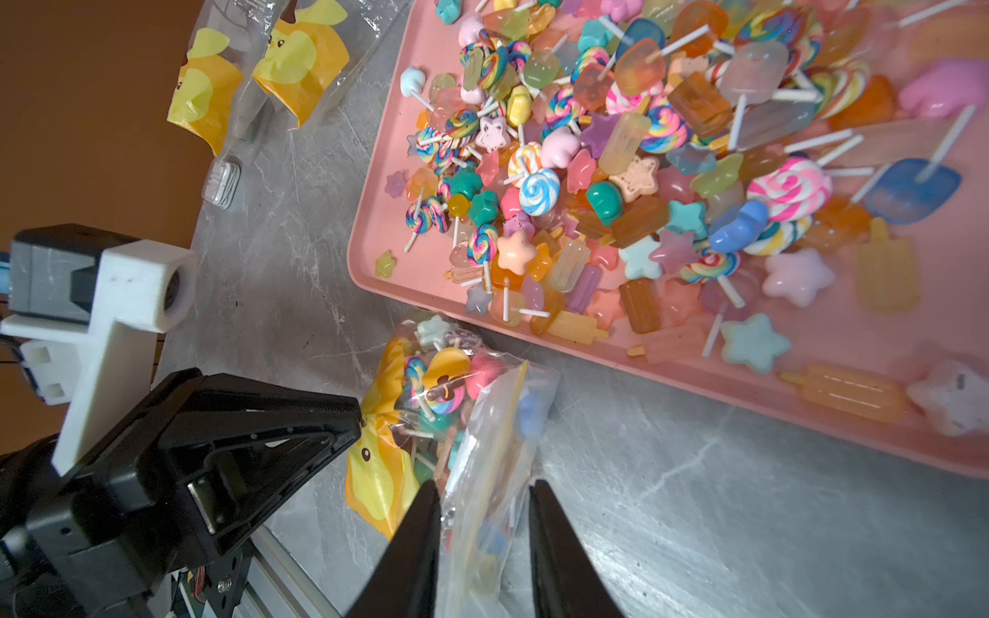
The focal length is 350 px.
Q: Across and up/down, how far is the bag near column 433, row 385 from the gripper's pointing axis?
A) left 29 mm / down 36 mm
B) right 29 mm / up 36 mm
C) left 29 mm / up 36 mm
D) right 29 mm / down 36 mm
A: A)
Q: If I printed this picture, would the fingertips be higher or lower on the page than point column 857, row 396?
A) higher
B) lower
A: B)
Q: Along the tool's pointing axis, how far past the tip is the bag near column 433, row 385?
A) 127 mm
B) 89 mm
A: B)
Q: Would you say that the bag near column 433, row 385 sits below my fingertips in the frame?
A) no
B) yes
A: A)
